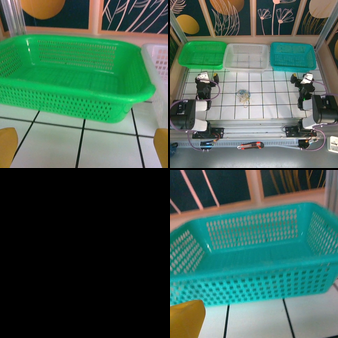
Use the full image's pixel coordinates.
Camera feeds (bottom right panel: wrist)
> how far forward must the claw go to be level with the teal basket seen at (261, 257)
25 centimetres
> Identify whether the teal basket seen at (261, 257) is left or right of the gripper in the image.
left
